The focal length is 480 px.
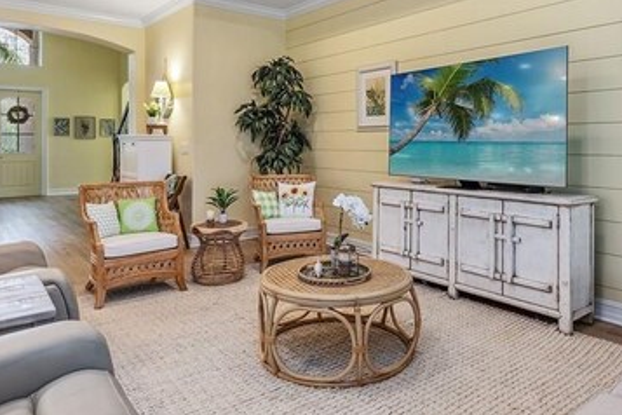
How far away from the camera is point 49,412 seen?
1479 millimetres

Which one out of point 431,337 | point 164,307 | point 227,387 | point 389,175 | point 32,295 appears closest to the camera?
point 32,295

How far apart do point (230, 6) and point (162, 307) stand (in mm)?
3727

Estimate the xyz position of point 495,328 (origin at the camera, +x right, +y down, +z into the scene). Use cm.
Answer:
(126, 80, 321)

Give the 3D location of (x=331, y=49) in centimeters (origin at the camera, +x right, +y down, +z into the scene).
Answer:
(27, -189, 549)

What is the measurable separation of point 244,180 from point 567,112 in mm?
4031

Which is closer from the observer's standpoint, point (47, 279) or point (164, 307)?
point (47, 279)

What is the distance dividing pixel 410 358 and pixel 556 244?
127 centimetres

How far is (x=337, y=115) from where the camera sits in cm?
553

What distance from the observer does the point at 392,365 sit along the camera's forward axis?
2.71m

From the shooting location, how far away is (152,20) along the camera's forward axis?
21.4ft

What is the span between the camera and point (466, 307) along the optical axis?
11.8 feet

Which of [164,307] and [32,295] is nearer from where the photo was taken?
[32,295]

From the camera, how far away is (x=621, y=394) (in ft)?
5.00

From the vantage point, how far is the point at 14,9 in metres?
5.84

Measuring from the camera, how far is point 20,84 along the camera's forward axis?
10207 mm

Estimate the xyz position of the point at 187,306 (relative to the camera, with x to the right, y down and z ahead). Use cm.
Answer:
(-93, 74, 383)

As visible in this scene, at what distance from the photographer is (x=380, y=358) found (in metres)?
2.81

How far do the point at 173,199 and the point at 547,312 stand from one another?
412 centimetres

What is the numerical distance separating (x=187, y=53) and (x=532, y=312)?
4.65 m

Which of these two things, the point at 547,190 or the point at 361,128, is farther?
the point at 361,128

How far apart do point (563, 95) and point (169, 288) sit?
3.48 metres

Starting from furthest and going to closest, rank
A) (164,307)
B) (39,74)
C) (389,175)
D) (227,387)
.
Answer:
(39,74) → (389,175) → (164,307) → (227,387)
